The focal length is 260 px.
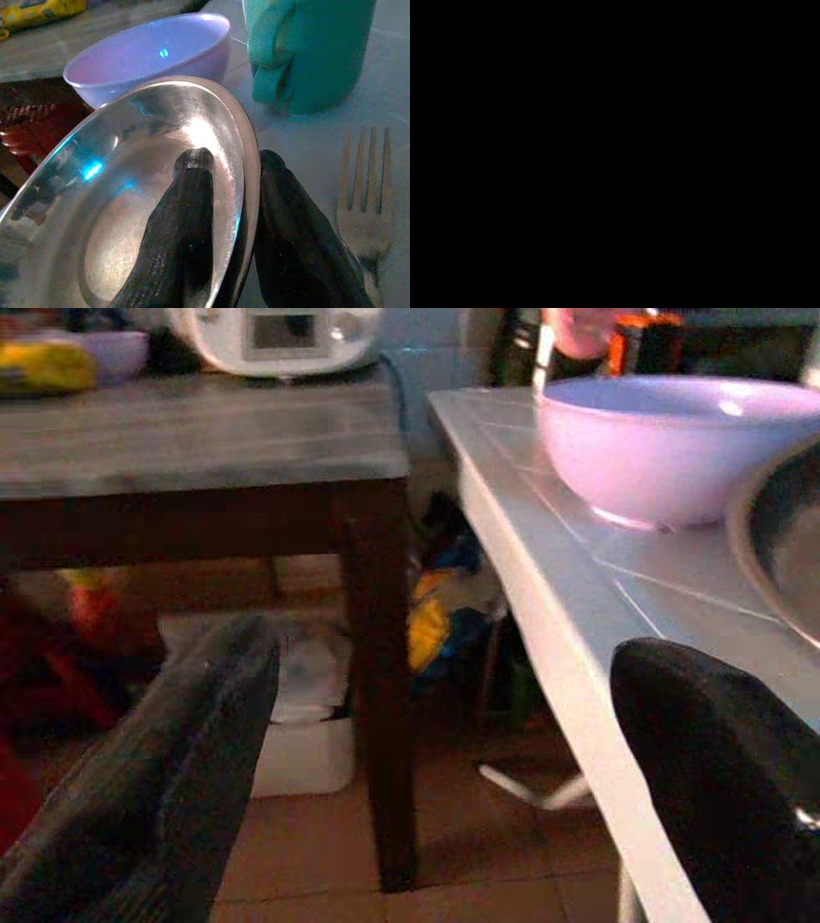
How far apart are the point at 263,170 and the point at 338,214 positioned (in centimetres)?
6.6

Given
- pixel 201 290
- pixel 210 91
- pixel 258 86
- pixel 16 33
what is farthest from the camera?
pixel 16 33

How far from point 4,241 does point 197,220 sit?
0.140 metres

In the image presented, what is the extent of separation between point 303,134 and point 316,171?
0.112 ft

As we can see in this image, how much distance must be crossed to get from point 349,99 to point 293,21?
0.091m

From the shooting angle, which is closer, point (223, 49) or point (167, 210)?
point (167, 210)

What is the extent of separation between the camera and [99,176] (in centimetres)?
17.6

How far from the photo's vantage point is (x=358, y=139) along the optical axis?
15.9 cm

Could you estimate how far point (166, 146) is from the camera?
165mm

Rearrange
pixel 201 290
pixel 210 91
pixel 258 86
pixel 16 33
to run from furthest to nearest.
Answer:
pixel 16 33 → pixel 258 86 → pixel 210 91 → pixel 201 290

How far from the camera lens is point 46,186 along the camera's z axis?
166mm

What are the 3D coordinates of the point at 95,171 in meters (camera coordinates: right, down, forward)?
(-0.075, 0.014, 0.177)

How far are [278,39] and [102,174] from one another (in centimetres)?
13.7

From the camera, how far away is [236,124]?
101 mm

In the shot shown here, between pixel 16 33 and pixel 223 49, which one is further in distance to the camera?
pixel 16 33

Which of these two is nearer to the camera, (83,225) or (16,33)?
(83,225)

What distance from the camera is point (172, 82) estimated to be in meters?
0.145

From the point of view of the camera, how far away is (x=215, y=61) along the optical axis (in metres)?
0.164

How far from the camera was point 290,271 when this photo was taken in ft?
0.199

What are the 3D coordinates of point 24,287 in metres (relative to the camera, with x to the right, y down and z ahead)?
(-0.096, 0.072, 0.137)

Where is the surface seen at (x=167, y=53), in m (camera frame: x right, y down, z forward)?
(-0.038, -0.094, 0.252)

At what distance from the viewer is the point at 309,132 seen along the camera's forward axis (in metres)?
0.173

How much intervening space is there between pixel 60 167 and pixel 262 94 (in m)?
0.138
